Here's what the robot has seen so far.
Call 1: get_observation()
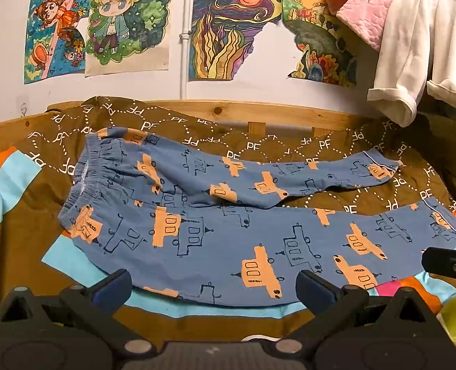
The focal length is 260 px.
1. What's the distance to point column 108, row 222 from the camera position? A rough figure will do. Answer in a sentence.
The distance from the camera to point column 108, row 222 is 29 cm.
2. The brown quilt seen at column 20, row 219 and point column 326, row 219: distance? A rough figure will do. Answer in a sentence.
The vector from the brown quilt seen at column 20, row 219 to point column 326, row 219 has a length of 43 cm.
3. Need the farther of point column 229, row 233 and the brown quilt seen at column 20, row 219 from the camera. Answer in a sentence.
Comparing how far point column 229, row 233 and the brown quilt seen at column 20, row 219 are from the camera, the farther is point column 229, row 233.
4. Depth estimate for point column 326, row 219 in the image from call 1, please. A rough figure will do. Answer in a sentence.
The distance between the lens and point column 326, row 219 in the image from call 1 is 39 cm.
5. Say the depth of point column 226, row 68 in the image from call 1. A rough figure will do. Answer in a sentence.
Along the camera's viewing axis, point column 226, row 68 in the image from call 1 is 68 cm out.
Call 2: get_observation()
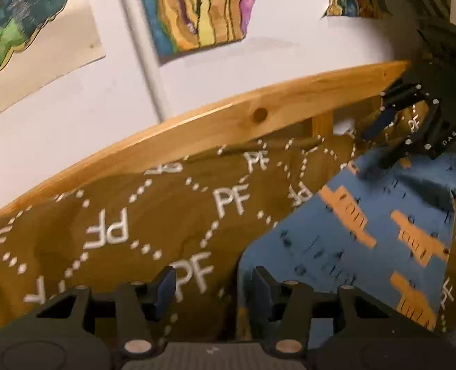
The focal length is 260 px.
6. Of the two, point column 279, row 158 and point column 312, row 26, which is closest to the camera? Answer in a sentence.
Comparing point column 279, row 158 with point column 312, row 26, the nearer to the camera is point column 279, row 158.
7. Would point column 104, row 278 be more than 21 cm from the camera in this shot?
nope
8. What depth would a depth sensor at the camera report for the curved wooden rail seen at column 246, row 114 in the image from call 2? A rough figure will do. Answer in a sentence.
Along the camera's viewing axis, the curved wooden rail seen at column 246, row 114 in the image from call 2 is 30 cm out.
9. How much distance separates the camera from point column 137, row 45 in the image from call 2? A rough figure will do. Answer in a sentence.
The camera sees point column 137, row 45 in the image from call 2 at a depth of 26 cm.
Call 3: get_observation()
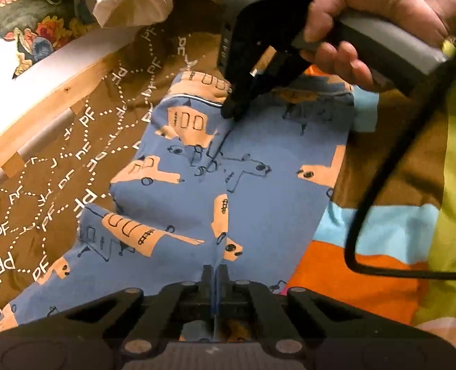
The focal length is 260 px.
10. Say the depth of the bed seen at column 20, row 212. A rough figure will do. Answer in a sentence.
The bed seen at column 20, row 212 appears at a camera distance of 32 cm.
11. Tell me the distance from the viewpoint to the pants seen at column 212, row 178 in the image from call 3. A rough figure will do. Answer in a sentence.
The camera is separated from the pants seen at column 212, row 178 in the image from call 3 by 24 cm.
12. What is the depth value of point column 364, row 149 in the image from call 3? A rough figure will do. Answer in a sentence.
Seen from the camera, point column 364, row 149 in the image from call 3 lies at a depth of 19 cm.
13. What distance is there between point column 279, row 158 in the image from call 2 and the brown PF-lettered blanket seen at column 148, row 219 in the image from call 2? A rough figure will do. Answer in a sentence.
Going straight from point column 279, row 158 in the image from call 2 to the brown PF-lettered blanket seen at column 148, row 219 in the image from call 2 covers 17 cm.
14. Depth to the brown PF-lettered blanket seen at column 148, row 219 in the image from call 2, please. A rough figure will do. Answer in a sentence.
In camera coordinates, the brown PF-lettered blanket seen at column 148, row 219 in the image from call 2 has a depth of 19 cm.
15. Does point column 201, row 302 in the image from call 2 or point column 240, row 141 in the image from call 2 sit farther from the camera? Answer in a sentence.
Seen from the camera, of point column 201, row 302 in the image from call 2 and point column 240, row 141 in the image from call 2 the further one is point column 240, row 141 in the image from call 2.
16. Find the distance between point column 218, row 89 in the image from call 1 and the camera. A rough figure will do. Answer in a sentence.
From the lens, point column 218, row 89 in the image from call 1 is about 70 cm away.
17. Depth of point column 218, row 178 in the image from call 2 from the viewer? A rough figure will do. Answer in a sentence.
The estimated depth of point column 218, row 178 in the image from call 2 from the camera is 23 cm.
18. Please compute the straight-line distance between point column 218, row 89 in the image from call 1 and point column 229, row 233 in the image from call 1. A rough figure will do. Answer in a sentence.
The estimated distance from point column 229, row 233 in the image from call 1 to point column 218, row 89 in the image from call 1 is 48 cm.
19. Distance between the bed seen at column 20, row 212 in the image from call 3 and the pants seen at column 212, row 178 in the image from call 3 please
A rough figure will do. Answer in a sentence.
The actual distance between the bed seen at column 20, row 212 in the image from call 3 and the pants seen at column 212, row 178 in the image from call 3 is close to 33 cm.
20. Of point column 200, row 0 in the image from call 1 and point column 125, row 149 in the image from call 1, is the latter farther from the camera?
nope
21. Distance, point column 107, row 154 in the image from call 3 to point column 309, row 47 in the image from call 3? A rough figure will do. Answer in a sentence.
Point column 107, row 154 in the image from call 3 and point column 309, row 47 in the image from call 3 sit about 26 cm from each other.
